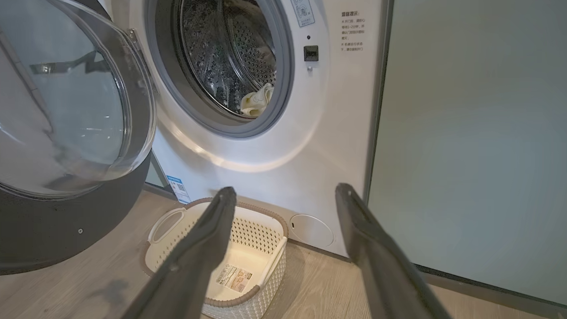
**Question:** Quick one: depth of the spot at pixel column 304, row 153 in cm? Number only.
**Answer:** 45.1

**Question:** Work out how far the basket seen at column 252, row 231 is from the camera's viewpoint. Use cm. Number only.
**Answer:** 62.0

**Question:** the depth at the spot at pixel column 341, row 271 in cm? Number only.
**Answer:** 57.7

